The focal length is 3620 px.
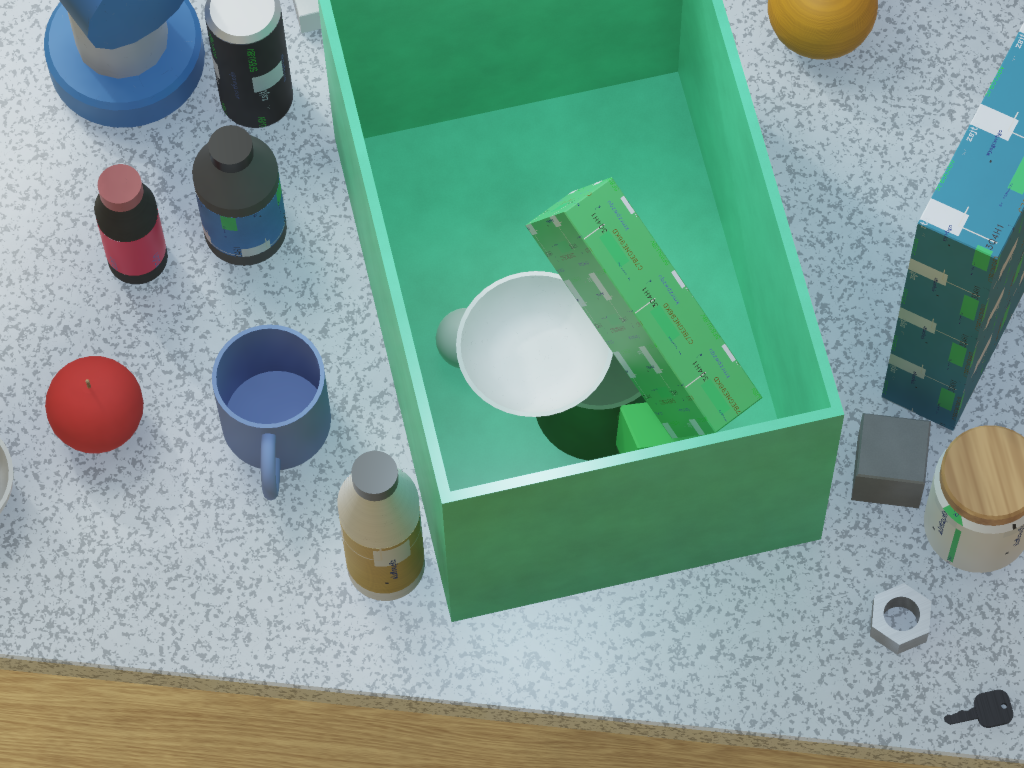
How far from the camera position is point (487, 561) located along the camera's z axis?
236.9 cm

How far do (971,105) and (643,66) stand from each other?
0.239m

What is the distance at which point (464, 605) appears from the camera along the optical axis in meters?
2.436

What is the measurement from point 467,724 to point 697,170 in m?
0.765

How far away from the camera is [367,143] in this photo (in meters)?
2.602

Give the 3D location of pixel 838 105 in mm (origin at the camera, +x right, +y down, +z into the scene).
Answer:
(236, -201, 2613)

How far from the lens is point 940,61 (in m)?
2.627

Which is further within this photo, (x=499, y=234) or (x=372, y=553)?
(x=499, y=234)

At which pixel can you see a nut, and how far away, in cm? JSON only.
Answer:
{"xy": [908, 602], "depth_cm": 244.8}

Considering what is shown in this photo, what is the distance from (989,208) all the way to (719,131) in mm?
278

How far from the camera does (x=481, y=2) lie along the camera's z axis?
2463mm

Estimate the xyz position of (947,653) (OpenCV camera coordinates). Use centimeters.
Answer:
(29.5, 18.2, 244.7)

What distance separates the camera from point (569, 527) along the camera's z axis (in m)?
2.348

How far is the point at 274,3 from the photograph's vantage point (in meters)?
2.499

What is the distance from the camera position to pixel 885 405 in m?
2.520

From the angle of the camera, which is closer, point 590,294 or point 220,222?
point 590,294

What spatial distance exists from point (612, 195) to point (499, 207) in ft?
1.017

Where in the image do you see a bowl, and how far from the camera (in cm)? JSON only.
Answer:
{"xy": [530, 346], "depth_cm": 243.2}
